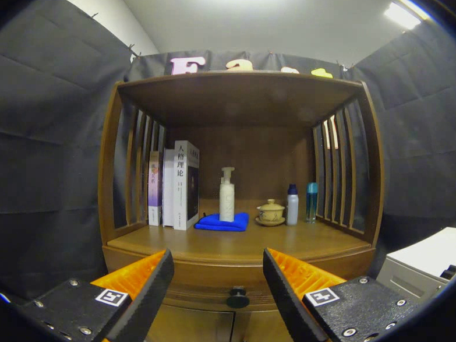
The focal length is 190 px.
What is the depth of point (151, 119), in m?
0.532
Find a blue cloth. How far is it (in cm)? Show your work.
Location: (211, 222)
Endpoints: (198, 221), (247, 221)
Apparent size = 247 - 198 = 49 px
Real size ≈ 13.5 cm
Distance from the camera = focal length * real size / apparent size = 190 * 13.5 / 49 = 52.3 cm
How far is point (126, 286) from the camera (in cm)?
8.2
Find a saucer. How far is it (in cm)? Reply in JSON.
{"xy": [275, 222], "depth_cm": 49.7}
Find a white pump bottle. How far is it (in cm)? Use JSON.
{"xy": [226, 187], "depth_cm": 53.7}
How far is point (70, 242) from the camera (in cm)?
68.9
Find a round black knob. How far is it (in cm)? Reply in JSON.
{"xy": [237, 301], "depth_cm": 24.0}
